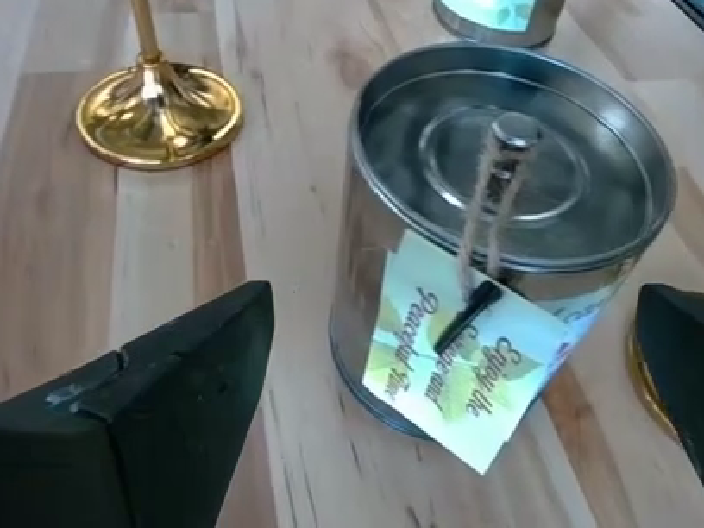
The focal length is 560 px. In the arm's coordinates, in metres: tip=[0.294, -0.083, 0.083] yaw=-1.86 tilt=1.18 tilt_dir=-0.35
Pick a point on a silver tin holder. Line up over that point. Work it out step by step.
Silver tin holder: at (508, 235)
Going straight down, the gripper lands at: (458, 321)
Gap right in the image ≈ 0.008 m
Gap up in the image ≈ 0.011 m
Image right, in the arm's axes = (cos(yaw), sin(yaw)) = (cos(-1.86), sin(-1.86)) = (-0.285, -0.958)
Image up, in the arm's axes = (-sin(yaw), cos(yaw)) = (0.958, -0.285)
Move = gap right * image right + gap up * image up = 0.008 * (-0.285, -0.958) + 0.011 * (0.958, -0.285) = (0.008, -0.011) m
Goal = tip + move = (0.294, -0.083) + (0.008, -0.011) = (0.302, -0.094) m
Distance to move = sqrt(0.008^2 + (-0.011)^2) = 0.014 m
Lined up before the move (within 0.02 m)? 0.014 < 0.02, so yes
